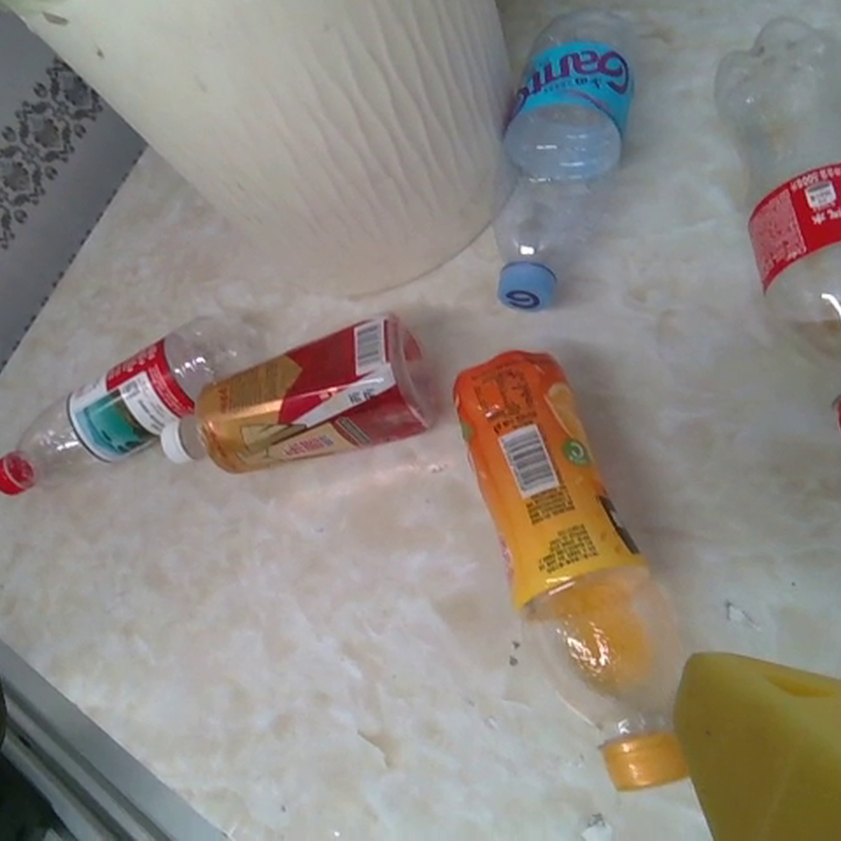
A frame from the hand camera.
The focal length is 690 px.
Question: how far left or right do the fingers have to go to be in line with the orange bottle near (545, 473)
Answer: Approximately 3.8 in right.

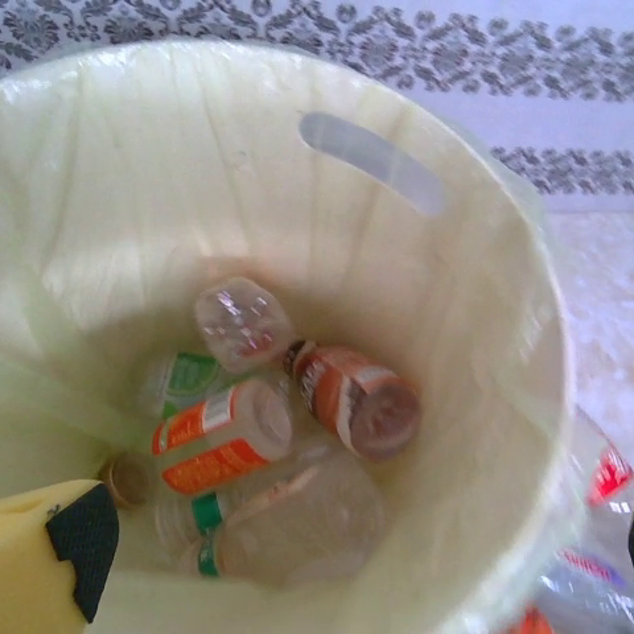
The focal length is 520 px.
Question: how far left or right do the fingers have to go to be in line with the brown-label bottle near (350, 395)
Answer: Approximately 0.6 in left.

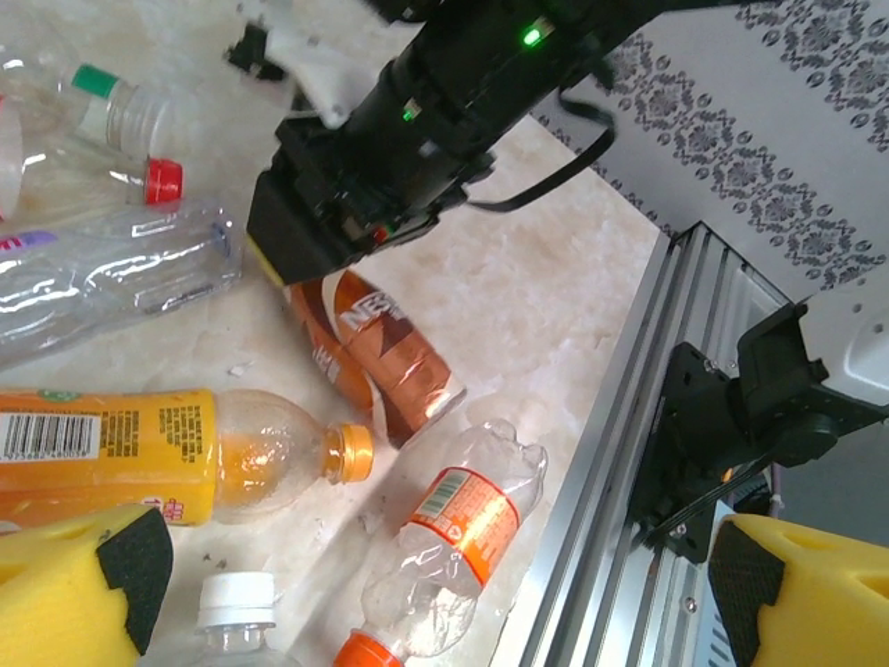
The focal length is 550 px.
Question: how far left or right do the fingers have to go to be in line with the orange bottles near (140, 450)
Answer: Approximately 4.7 in left.

